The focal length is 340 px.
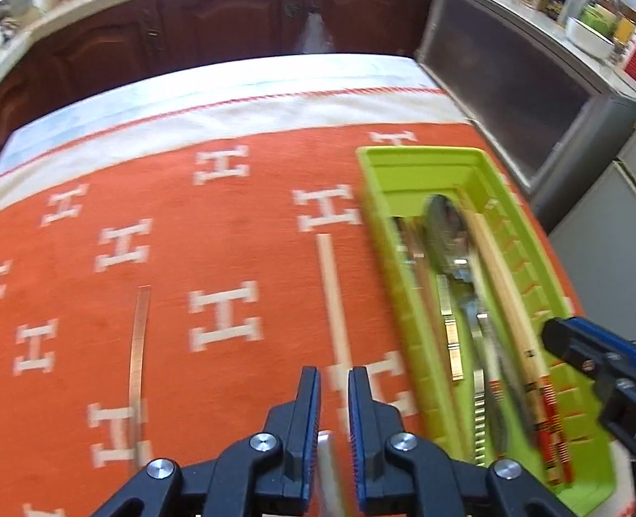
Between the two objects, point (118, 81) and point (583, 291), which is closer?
point (583, 291)

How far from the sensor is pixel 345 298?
0.780ft

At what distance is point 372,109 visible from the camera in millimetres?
365

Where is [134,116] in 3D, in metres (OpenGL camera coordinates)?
(-0.229, 0.179, -0.352)

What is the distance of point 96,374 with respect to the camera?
0.643 ft

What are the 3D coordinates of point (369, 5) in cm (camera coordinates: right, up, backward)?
(13.6, 73.5, -76.8)

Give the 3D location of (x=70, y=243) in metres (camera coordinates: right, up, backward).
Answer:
(-0.228, 0.019, -0.252)

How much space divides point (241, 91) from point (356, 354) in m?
0.339

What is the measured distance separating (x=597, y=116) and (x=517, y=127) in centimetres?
22.5

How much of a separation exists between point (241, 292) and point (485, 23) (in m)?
0.840

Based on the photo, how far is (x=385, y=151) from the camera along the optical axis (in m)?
0.258

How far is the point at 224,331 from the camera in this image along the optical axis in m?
0.221

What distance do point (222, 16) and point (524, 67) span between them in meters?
0.736

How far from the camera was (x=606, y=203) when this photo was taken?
1.527 feet

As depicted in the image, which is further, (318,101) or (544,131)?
(544,131)

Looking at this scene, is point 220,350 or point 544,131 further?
point 544,131

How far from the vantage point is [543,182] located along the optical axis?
601mm

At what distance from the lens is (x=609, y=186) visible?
45.1 cm

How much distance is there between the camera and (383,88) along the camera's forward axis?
391mm

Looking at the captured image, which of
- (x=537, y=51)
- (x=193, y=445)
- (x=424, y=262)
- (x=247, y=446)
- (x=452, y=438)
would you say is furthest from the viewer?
(x=537, y=51)

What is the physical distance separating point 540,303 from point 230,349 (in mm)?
228

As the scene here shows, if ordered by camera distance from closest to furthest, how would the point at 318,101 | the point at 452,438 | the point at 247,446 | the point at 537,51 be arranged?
the point at 247,446
the point at 452,438
the point at 318,101
the point at 537,51

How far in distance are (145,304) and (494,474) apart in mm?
240
